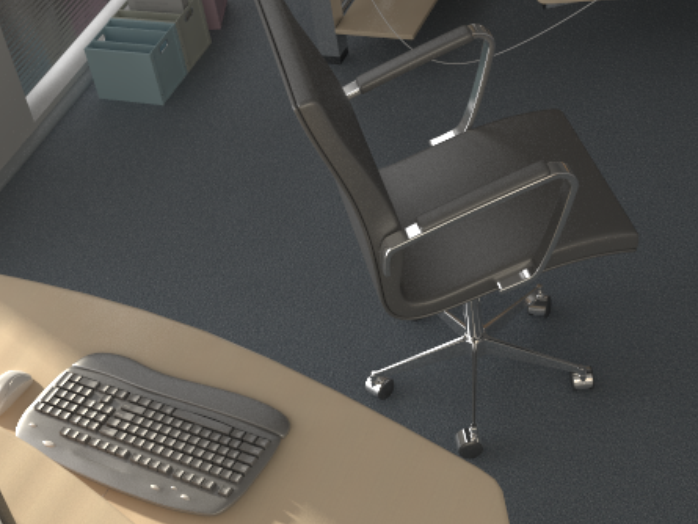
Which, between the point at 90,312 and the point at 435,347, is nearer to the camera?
the point at 90,312

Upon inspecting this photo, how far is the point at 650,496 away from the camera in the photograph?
121 inches

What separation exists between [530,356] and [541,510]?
0.40 meters

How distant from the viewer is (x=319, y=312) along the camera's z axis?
144 inches

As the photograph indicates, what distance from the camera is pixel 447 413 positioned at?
131 inches

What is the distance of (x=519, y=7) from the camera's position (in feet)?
15.2

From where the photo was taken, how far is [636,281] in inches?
141

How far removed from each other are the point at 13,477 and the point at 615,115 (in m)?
2.48

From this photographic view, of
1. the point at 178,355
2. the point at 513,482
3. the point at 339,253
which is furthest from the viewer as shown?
the point at 339,253

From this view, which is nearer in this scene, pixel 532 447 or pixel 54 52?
pixel 532 447

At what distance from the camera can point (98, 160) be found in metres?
4.34

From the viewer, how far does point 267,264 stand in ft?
12.6

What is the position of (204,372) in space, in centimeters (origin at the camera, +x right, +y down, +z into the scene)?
(-26, 20, 250)

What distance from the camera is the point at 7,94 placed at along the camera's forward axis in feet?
14.1

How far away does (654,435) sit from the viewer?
3.20m

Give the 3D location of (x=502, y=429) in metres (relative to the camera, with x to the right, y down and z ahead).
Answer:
(0.36, 0.39, 3.28)

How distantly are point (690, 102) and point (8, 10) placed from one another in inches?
82.7

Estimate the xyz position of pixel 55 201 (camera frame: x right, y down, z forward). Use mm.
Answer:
(-895, -185, 4211)

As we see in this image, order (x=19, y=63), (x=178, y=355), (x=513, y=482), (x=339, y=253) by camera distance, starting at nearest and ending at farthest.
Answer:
(x=178, y=355)
(x=513, y=482)
(x=339, y=253)
(x=19, y=63)

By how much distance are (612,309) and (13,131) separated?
78.2 inches

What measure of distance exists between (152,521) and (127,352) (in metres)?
0.42

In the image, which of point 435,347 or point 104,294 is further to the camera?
point 104,294

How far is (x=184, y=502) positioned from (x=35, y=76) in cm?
262
